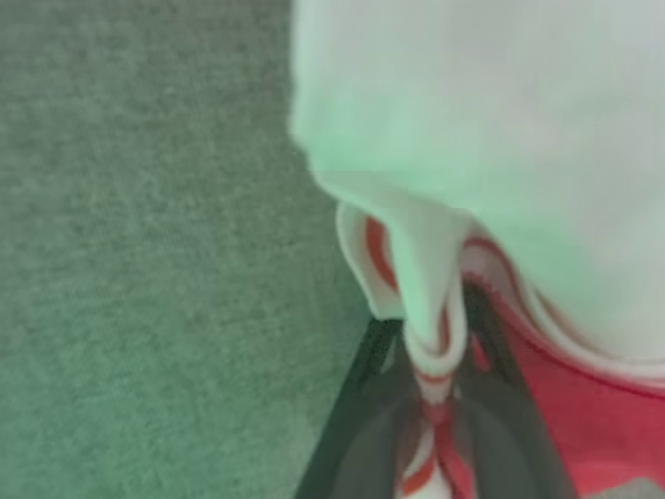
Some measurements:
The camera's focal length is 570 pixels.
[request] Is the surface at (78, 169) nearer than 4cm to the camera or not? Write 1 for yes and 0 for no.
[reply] 0
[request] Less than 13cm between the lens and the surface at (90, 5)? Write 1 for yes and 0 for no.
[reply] 1
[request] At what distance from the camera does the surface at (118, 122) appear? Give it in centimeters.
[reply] 8.7cm
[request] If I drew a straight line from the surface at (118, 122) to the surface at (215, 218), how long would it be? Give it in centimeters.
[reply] 2.0cm
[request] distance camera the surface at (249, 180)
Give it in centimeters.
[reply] 9.1cm
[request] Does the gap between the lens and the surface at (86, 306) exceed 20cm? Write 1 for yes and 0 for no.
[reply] 0
